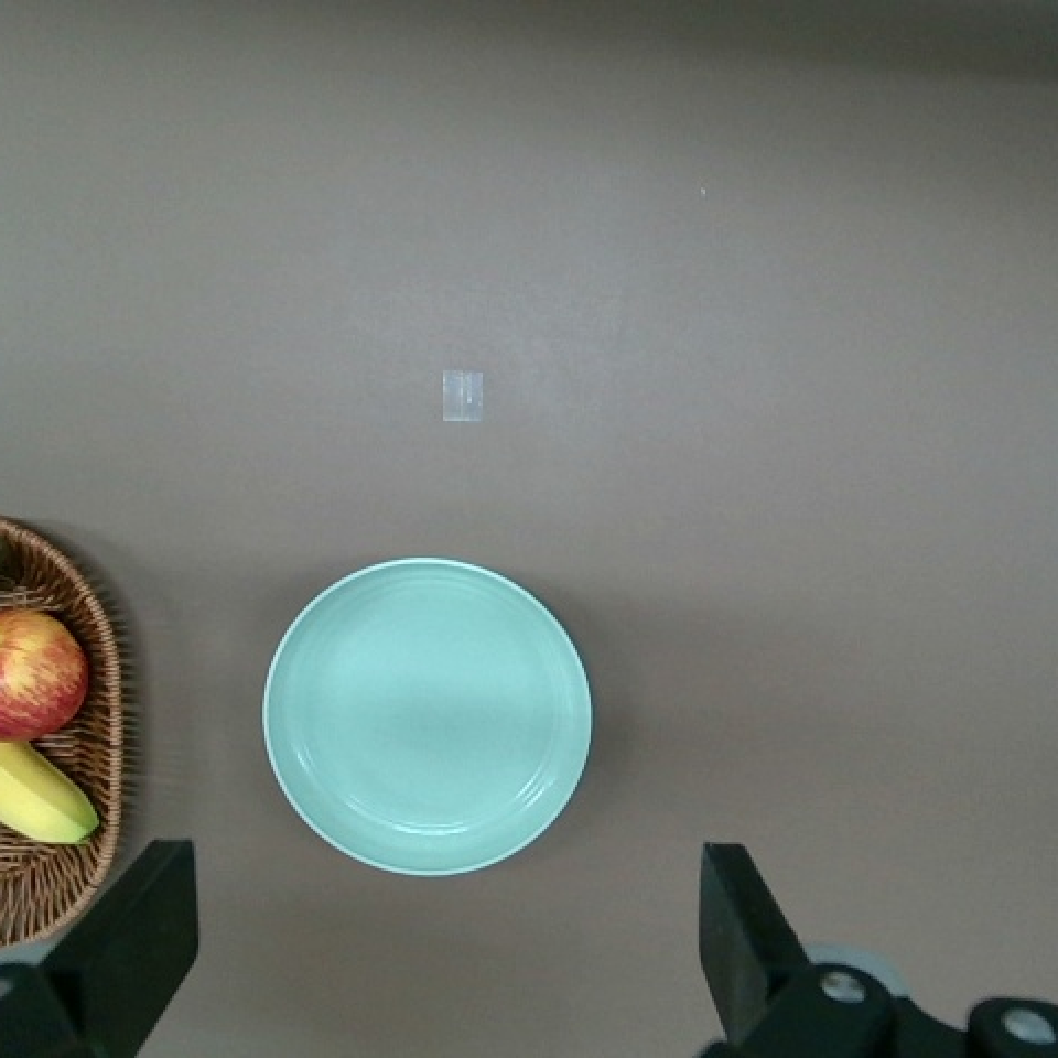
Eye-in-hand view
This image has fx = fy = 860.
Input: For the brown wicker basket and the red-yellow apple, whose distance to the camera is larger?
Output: The brown wicker basket
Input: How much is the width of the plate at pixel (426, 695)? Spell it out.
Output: One hundred ninety-seven millimetres
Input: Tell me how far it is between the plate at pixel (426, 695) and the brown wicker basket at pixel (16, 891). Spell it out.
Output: Two hundred ninety-three millimetres
